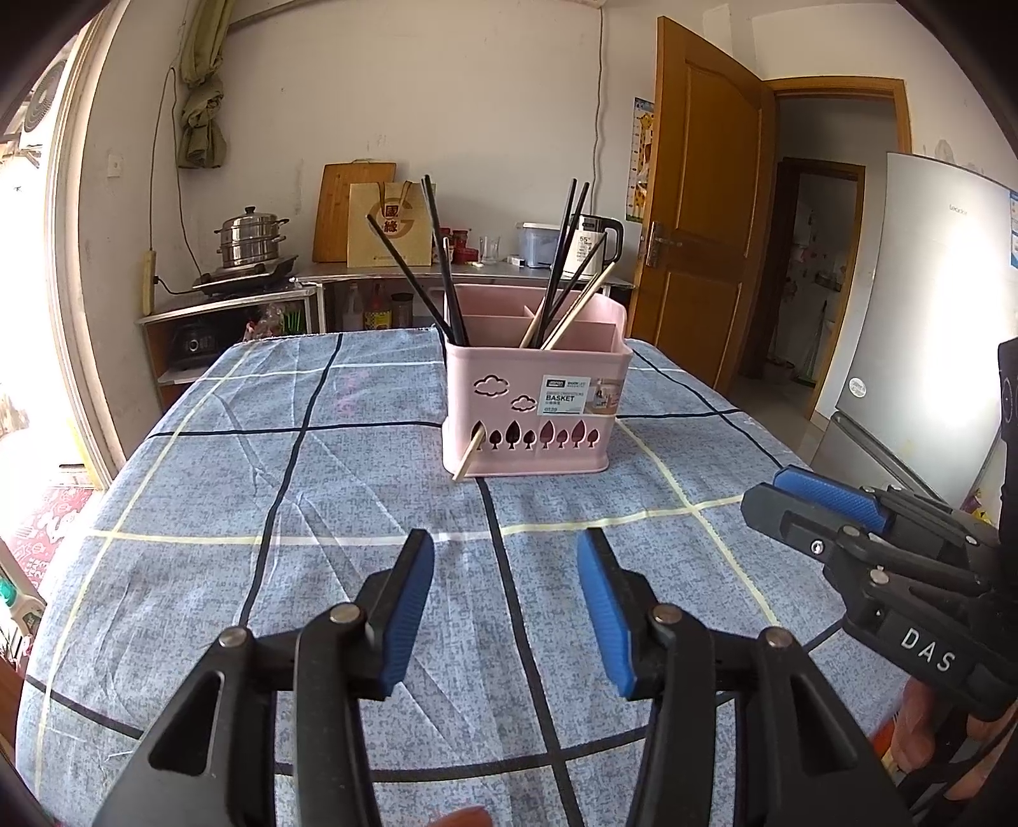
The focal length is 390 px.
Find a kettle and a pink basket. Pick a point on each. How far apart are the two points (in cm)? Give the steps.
Kettle: at (592, 228), depth ≈ 118.8 cm
Pink basket: at (546, 409), depth ≈ 30.3 cm
Offset in the image plane ≈ 75.2 cm
Depth offset = 118.8 - 30.3 = 88.5 cm
Distance = √(offset in the image plane² + depth offset²) = √(75.2² + 88.5²) = 116.1 cm
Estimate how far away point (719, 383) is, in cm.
179.6
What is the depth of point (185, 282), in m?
1.135
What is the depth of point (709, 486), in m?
0.324
